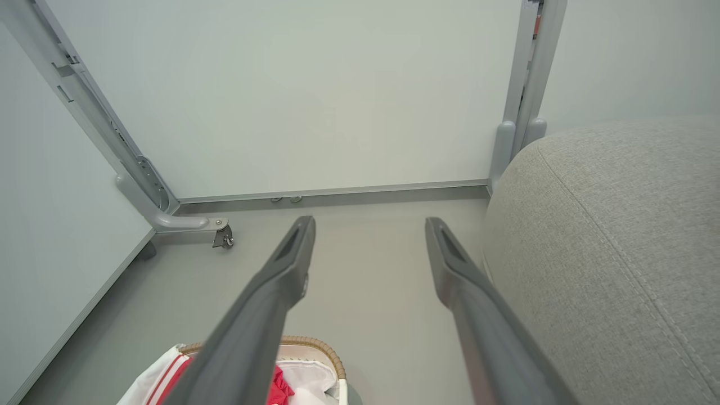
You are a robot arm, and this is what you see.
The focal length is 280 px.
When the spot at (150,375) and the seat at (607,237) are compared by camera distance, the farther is the spot at (150,375).
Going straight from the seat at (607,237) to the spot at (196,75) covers 81.4 centimetres.
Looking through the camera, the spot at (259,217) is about 91.3 centimetres away.
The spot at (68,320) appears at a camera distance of 56.4 centimetres.
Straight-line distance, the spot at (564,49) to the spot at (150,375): 93.0 centimetres.
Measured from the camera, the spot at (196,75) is 63.9 centimetres away.
